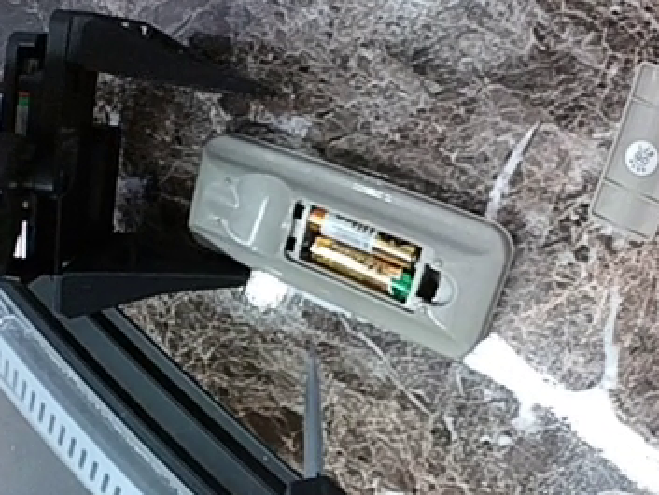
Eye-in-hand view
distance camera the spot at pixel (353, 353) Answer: 0.256 m
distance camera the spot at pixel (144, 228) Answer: 0.306 m
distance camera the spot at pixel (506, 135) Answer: 0.215 m
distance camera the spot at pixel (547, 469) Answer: 0.220 m
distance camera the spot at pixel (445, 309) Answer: 0.212 m
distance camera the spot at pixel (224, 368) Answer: 0.292 m
